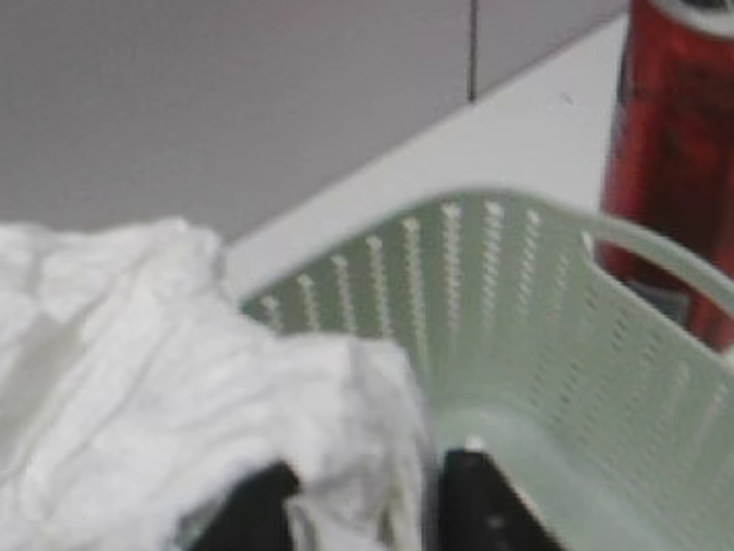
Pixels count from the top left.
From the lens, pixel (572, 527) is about 33.3 centimetres away.
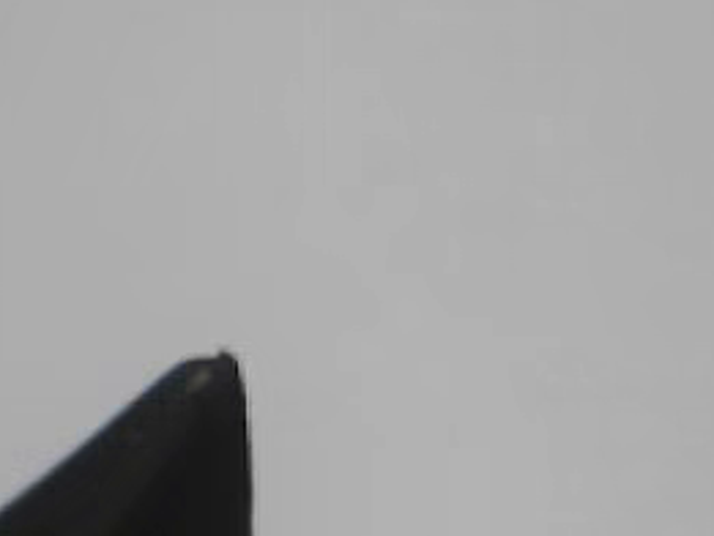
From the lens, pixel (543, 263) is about 41.3 centimetres away.
